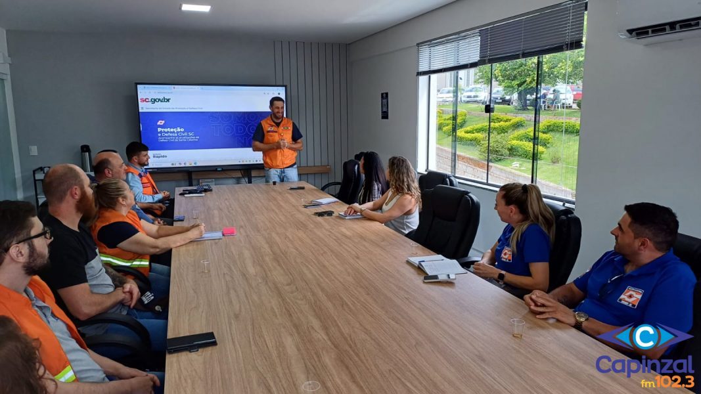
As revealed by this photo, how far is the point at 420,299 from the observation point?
2.08m

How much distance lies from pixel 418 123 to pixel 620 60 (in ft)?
9.76

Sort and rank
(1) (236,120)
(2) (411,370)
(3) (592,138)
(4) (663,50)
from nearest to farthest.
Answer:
(2) (411,370), (4) (663,50), (3) (592,138), (1) (236,120)

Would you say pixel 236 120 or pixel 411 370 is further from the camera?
pixel 236 120

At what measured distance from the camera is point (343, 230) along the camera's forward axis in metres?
3.42

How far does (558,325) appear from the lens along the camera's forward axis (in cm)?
183

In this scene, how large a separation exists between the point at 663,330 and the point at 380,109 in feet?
19.5

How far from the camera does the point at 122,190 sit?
2.77 meters

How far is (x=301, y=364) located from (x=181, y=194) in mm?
4184

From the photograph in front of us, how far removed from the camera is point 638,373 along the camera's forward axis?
1.49 metres

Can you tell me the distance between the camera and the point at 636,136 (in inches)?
132

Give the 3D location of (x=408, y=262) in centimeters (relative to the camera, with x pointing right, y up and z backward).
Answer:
(33, -36, -262)

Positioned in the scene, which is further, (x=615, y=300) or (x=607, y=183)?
(x=607, y=183)

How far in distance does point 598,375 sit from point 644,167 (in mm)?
2386

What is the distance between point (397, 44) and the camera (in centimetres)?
659

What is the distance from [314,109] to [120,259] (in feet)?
18.8

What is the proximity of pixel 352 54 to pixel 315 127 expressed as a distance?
1.42 m

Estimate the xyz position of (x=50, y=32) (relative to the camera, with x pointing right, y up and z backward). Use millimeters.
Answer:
(-4304, 2364, -6738)

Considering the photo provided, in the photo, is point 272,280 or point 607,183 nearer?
point 272,280

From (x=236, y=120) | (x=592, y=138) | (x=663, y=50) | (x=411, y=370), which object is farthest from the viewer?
(x=236, y=120)

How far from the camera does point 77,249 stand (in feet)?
7.10

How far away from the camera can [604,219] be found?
11.9 feet

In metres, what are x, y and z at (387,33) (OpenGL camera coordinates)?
(0.54, 2.39, -6.87)
